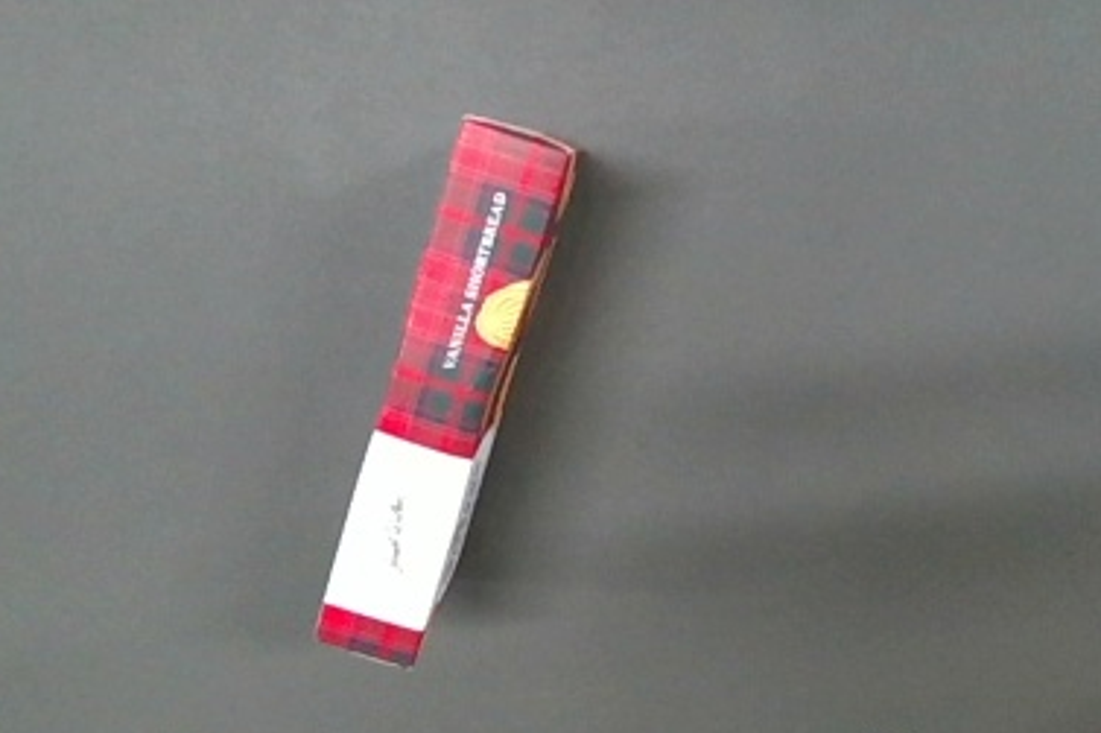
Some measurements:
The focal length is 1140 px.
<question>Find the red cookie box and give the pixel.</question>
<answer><445, 386></answer>
